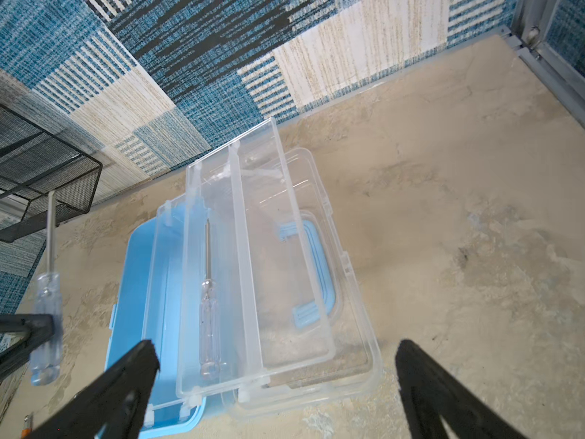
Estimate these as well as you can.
### From the camera, how far is the point at [158, 169]?
0.596 metres.

### From the camera, how far is the point at [557, 399]?
0.202 metres.

### From the camera, how far is the point at [234, 375]?
0.182 metres.

### From the camera, how far is the point at [59, 392]?
0.408 metres.

### From the camera, how far is the point at [138, 71]?
0.410 metres.

### From the camera, how far is the point at [370, 106]?
0.401 metres.

### Could you estimate how far the point at [143, 67] is from the camera?
0.407 metres.

